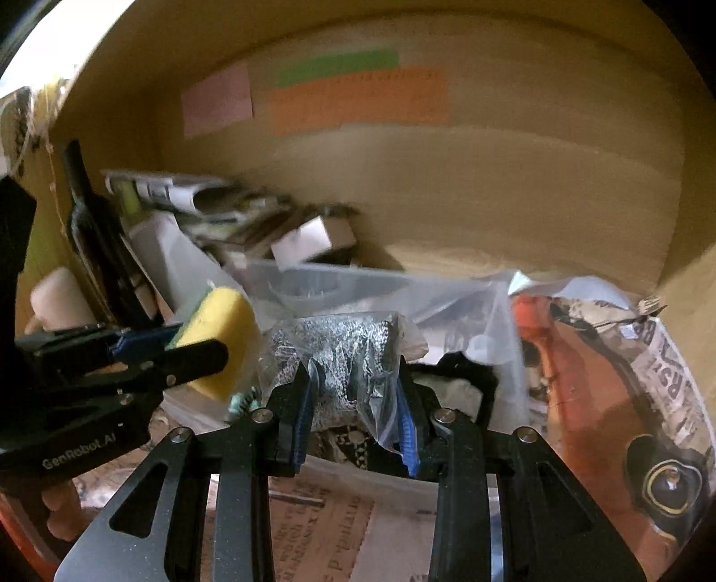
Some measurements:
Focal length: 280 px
1. How far away from the viewer does the grey metallic scourer at pixel 340,353 sit?
11.3 cm
2. Depth to the spot at 560,318, please.
27.0 cm
3. Estimate how far from the lens the spot at 446,396 is.
15.6 cm
4. From the camera's point of view, is the spot at 380,413 or the spot at 291,271 farther away?
the spot at 291,271
5. Which object lies further away from the lens, the spot at 345,233 or the spot at 508,173?
the spot at 345,233
6. Any idea how far the spot at 508,173 is from the grey metallic scourer at pixel 340,353?
25.0 cm
7. How far off is the spot at 426,211 from whoever took this picture?
28.8 cm
